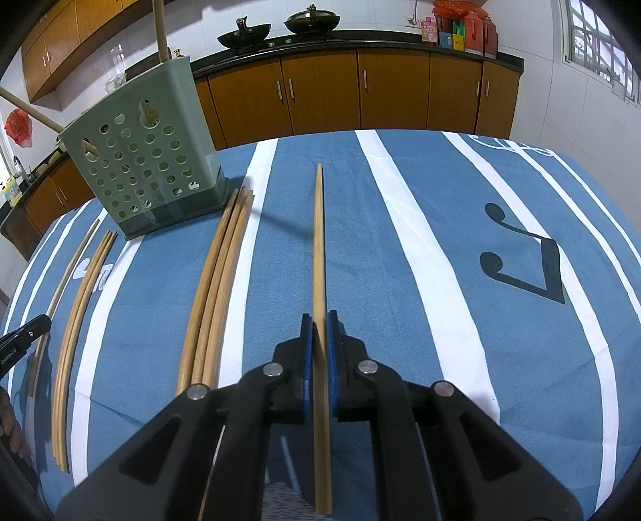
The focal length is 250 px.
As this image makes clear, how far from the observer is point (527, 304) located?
0.384 ft

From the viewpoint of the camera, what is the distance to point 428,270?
145 millimetres

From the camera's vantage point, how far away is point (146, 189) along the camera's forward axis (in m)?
0.17

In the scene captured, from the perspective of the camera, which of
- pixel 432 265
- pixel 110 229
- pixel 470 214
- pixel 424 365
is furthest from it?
pixel 110 229

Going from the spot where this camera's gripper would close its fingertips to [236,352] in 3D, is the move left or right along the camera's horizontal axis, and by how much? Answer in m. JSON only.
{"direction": "left", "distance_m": 0.047}

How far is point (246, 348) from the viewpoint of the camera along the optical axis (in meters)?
0.12

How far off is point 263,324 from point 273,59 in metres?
1.25

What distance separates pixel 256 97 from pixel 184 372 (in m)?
1.29

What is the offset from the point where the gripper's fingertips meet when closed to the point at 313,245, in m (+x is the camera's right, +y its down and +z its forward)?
(-0.005, -0.048, 0.039)

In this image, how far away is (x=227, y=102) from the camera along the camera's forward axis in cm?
100.1

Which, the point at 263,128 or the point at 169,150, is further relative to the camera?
the point at 263,128

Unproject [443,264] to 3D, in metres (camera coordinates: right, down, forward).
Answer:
(0.081, 0.002, 0.147)

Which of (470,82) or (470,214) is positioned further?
(470,82)

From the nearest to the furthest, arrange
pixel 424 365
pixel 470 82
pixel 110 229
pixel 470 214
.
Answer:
1. pixel 424 365
2. pixel 470 214
3. pixel 110 229
4. pixel 470 82

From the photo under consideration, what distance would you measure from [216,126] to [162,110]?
4.020 feet

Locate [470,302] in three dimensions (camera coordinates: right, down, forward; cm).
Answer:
(9.1, 2.5, 12.6)

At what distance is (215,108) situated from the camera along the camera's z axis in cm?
101.0

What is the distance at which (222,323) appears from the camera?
133mm

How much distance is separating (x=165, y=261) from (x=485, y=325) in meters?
0.23

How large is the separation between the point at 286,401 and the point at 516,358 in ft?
0.41

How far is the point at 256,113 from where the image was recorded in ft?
3.55

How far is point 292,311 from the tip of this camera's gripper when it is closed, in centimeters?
2.0

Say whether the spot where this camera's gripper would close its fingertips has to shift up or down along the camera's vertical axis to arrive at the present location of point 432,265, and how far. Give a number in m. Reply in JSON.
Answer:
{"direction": "up", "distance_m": 0.034}

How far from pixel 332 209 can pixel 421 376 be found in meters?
0.14

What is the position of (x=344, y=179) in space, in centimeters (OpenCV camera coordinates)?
(2.3, -7.6, 21.9)

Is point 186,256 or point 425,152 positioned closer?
point 186,256

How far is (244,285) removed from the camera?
153 mm
